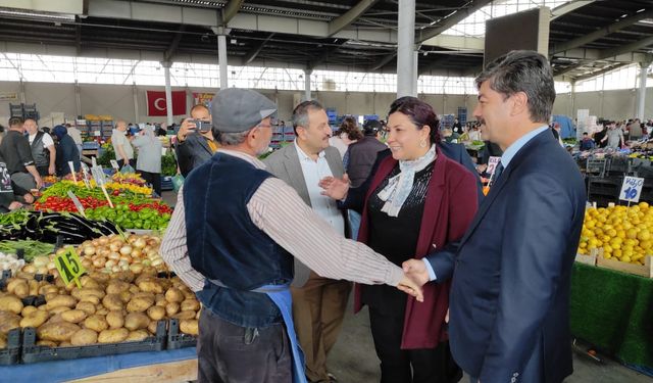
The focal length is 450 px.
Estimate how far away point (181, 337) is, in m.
1.961
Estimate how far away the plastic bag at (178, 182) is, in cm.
621.9
